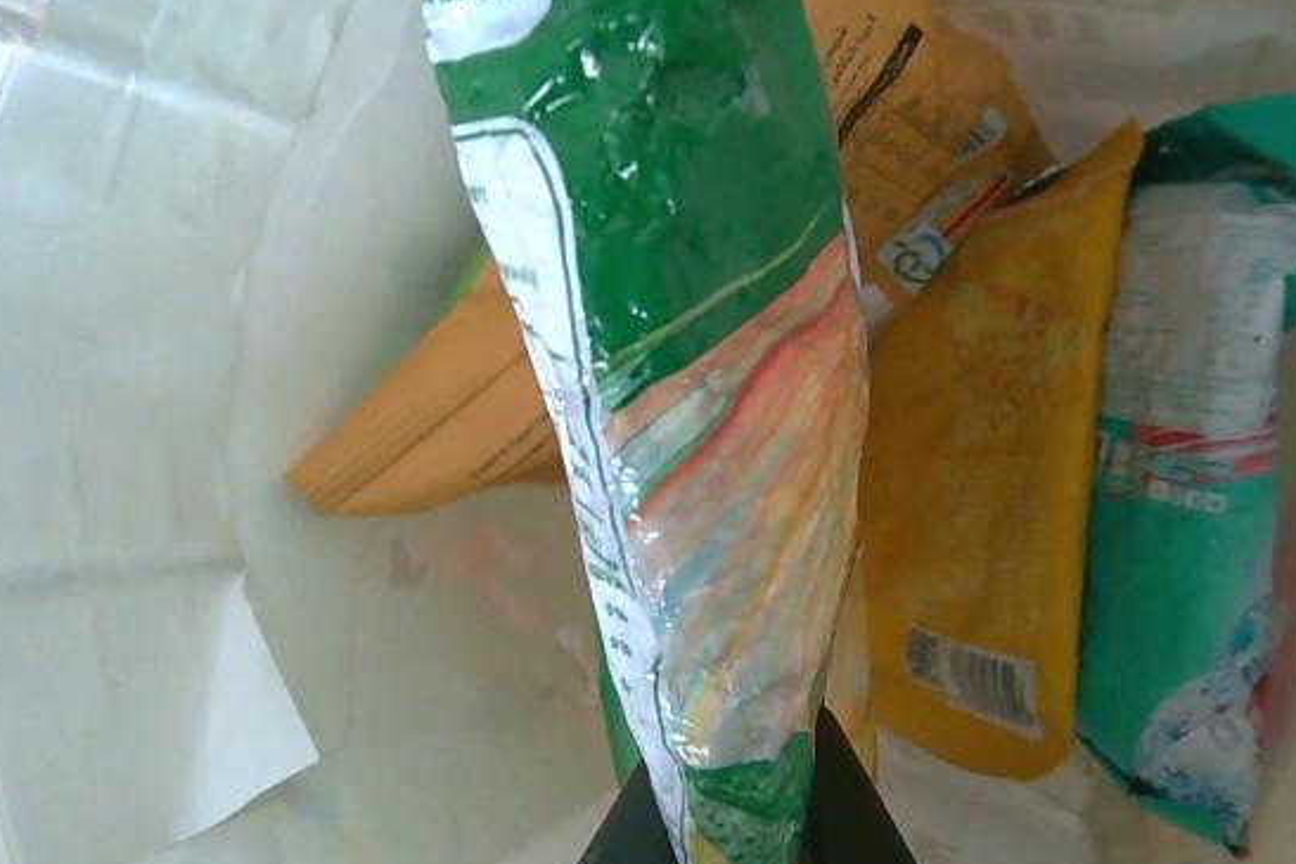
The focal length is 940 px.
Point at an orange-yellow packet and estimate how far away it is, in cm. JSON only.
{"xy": [986, 368], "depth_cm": 22.7}
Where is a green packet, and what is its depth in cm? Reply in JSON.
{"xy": [624, 53], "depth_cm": 5.1}
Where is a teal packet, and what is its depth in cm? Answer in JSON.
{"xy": [1266, 197], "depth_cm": 18.1}
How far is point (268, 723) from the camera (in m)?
0.15
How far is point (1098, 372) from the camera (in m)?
0.20
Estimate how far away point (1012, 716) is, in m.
0.21
